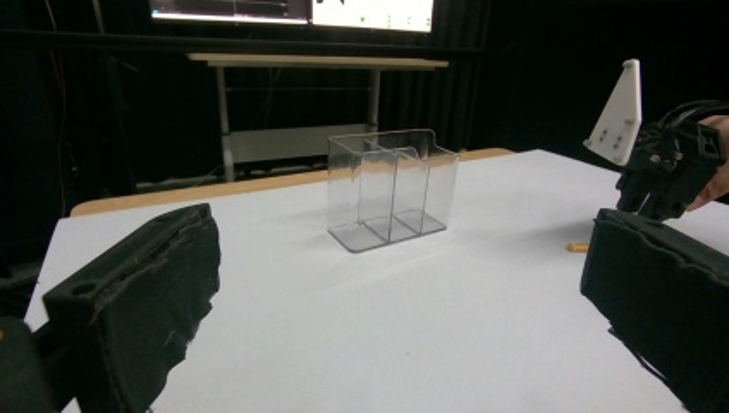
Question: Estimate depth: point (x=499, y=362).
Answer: 25.0 cm

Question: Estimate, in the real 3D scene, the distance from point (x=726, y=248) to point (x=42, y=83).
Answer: 152.0 cm

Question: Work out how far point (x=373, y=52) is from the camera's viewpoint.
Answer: 126.7 cm

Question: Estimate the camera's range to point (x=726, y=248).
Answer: 42.1 cm

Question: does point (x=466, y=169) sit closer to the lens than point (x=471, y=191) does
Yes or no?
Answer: No

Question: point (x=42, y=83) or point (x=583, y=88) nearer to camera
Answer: Point (x=42, y=83)

